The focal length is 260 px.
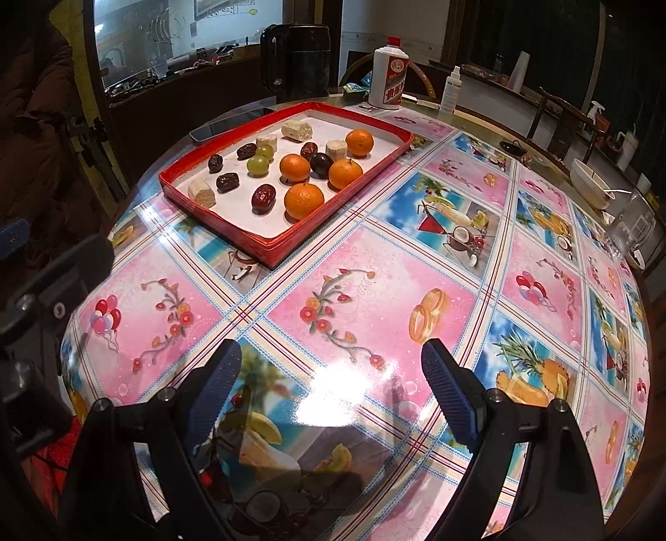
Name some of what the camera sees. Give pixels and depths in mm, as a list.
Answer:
- phone (217, 129): 360 mm
- red tray (291, 239): 195 mm

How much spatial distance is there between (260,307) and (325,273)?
5.8 centimetres

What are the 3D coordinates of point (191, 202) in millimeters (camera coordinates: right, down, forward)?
(-126, -65, 201)

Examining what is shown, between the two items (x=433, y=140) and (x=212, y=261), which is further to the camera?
(x=433, y=140)

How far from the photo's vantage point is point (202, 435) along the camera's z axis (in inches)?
2.61

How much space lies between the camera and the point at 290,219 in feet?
0.767

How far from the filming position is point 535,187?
348 millimetres

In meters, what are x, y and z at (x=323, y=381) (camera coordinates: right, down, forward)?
(-0.005, 0.068, 0.153)

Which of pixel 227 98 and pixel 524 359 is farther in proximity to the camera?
pixel 227 98

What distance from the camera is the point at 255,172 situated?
0.266 metres

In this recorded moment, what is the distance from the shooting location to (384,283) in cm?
20.0

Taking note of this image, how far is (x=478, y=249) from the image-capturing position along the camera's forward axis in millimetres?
231

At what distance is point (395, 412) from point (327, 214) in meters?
0.169

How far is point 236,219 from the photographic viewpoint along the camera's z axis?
23.0 centimetres

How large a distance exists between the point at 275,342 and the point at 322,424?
0.063 metres

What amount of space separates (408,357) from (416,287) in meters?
0.061

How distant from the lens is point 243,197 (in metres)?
0.249

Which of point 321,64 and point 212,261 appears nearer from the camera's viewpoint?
point 212,261
